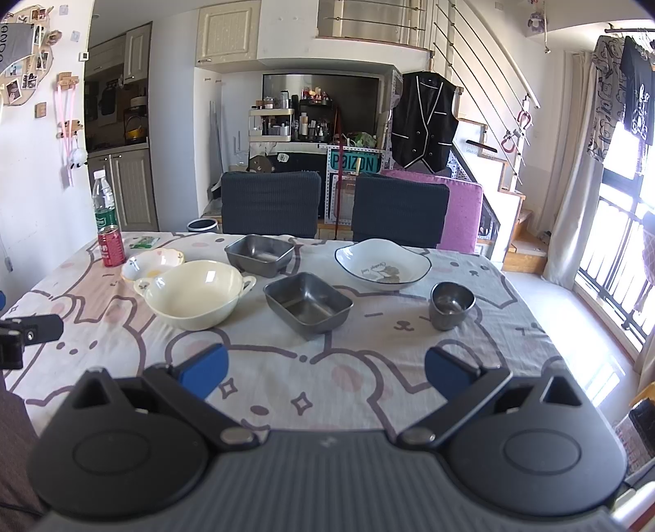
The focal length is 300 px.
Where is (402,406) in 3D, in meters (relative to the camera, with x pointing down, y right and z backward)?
(0.169, 0.099, -0.371)

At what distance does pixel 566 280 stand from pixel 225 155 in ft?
10.984

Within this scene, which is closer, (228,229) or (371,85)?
(228,229)

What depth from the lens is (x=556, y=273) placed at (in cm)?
221.7

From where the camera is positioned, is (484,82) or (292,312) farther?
(484,82)

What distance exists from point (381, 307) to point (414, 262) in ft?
0.724

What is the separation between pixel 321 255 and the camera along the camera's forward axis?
2.426ft

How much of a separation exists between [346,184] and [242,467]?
223.9 centimetres

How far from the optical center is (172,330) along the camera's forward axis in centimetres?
46.5

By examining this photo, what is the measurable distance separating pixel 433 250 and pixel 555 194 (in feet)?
8.605

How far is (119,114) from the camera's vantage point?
83.51 inches

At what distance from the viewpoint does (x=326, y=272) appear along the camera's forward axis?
2.184 feet

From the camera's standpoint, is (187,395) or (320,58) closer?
(187,395)

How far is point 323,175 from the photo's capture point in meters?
2.158

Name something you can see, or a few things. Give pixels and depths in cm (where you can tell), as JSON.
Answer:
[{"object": "small steel cup", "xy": [451, 305]}, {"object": "white blue-rimmed dish", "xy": [383, 264], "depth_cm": 71.7}, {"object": "small flowered bowl", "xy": [154, 262], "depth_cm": 62.3}, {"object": "large cream two-handled bowl", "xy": [195, 293], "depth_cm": 55.1}]

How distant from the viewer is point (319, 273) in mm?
659

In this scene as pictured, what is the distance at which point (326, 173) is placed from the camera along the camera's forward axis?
2.136 meters

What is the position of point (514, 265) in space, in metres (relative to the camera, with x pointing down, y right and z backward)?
(-0.121, 1.690, -2.384)
